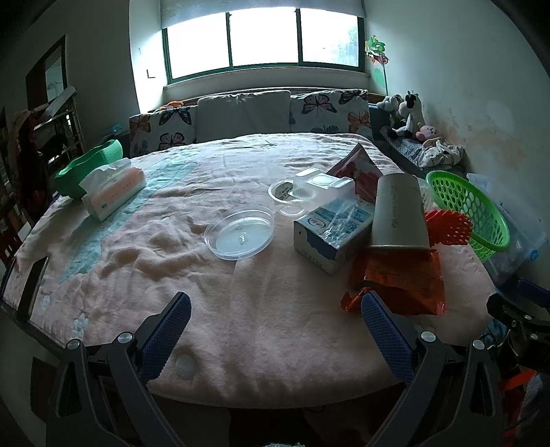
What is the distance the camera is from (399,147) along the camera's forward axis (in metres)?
1.126

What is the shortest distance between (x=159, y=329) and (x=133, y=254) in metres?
0.245

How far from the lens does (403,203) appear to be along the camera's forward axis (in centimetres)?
19.1

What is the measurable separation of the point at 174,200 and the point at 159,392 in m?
0.332

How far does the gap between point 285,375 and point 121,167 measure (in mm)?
527

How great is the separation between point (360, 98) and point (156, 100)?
1.723m

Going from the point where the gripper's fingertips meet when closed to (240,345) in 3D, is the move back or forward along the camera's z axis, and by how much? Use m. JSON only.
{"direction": "forward", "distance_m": 0.042}

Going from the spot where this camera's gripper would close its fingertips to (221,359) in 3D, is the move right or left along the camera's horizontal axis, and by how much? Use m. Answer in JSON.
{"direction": "left", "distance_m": 0.046}

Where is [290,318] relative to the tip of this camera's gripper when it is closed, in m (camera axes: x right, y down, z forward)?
(0.016, 0.048, 0.063)

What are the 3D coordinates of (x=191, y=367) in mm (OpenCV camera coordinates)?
(-75, 122, 154)

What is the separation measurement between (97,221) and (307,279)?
0.450m

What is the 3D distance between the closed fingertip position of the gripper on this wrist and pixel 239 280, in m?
0.105

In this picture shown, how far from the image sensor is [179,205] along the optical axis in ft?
1.178

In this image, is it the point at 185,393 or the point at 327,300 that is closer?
the point at 185,393

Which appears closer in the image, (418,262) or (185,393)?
(185,393)

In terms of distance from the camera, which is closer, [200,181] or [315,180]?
[315,180]

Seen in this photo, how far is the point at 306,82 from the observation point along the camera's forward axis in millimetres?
1630

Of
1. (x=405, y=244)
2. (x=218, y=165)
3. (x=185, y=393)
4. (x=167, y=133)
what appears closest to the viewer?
(x=185, y=393)

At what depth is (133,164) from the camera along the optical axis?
59.1 centimetres

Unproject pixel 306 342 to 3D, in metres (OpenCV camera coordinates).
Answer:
(0.030, 0.099, 0.173)

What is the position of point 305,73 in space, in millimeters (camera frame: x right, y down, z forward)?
(296, -1523, 1577)

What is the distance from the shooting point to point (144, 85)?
46.33 inches

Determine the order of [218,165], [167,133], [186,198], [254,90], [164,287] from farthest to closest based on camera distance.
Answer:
1. [254,90]
2. [167,133]
3. [218,165]
4. [186,198]
5. [164,287]

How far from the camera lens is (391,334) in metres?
0.073

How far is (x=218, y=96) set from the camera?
3.604ft

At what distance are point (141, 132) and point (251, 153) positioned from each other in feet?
3.538

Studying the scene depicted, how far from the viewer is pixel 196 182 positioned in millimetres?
423
